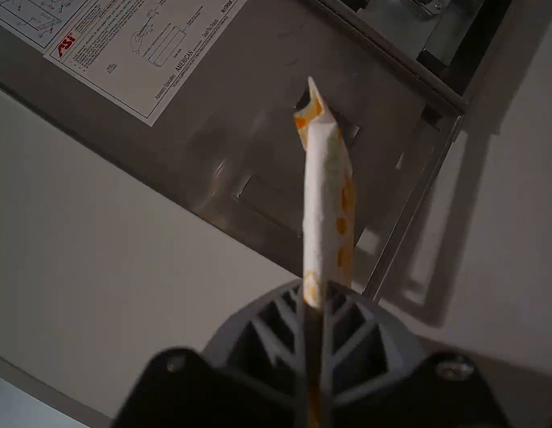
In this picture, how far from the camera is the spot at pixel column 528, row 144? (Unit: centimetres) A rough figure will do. 57 centimetres
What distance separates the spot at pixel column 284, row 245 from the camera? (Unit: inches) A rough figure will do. 17 inches
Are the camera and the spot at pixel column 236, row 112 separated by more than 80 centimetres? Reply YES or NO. NO
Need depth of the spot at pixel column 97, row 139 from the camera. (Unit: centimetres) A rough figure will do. 39 centimetres
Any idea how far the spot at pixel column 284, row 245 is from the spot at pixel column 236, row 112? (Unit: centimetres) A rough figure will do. 16 centimetres
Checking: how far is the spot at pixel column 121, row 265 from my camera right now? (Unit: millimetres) 738 millimetres
